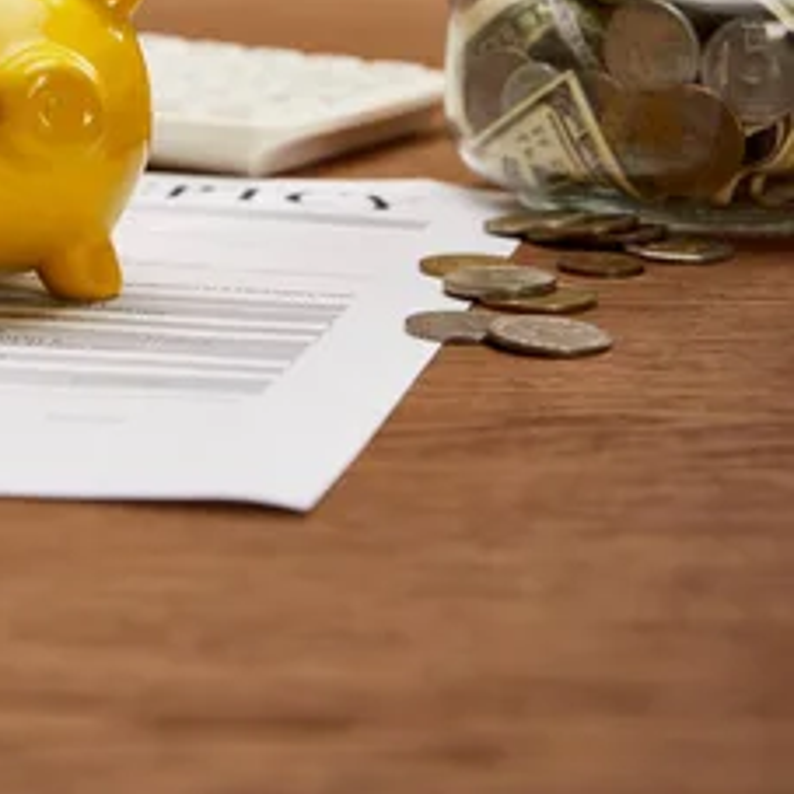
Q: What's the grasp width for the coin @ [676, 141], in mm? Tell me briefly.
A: About 30 mm, judging by the image.
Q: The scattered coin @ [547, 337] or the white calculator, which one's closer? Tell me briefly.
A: The scattered coin, I think.
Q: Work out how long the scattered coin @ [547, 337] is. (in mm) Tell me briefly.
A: I'd put the scattered coin @ [547, 337] at 24 mm.
